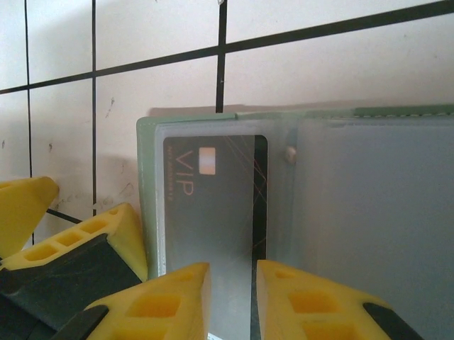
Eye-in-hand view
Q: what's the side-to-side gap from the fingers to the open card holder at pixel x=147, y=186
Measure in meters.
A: left 0.044 m
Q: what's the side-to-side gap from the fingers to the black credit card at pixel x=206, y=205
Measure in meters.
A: left 0.011 m
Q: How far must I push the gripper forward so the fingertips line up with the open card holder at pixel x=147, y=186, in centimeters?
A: ~6.0 cm
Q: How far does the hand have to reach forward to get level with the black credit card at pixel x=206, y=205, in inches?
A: ~1.3 in
